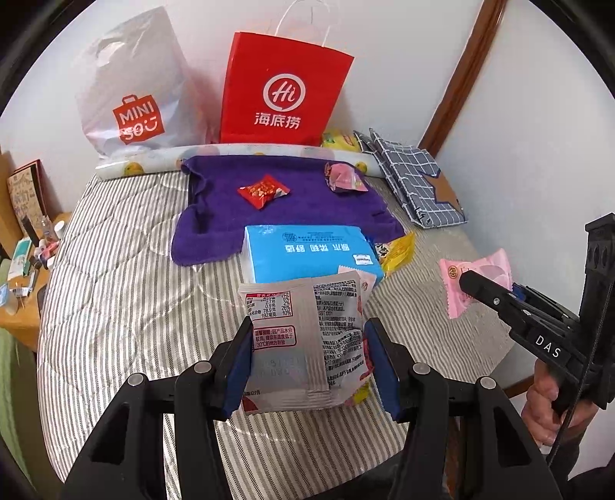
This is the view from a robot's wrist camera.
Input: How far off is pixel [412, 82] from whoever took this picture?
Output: 52.3 centimeters
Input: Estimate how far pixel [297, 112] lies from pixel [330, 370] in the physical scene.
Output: 48.2 centimeters
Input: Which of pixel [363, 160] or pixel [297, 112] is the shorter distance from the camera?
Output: Pixel [297, 112]
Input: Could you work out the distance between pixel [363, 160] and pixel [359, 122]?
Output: 19.1 centimeters
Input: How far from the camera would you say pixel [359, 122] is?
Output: 61.1 centimeters
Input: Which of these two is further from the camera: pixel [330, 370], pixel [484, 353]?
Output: Pixel [484, 353]
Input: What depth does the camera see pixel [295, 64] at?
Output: 32.8 centimeters
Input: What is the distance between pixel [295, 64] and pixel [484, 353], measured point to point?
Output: 63.1 centimeters
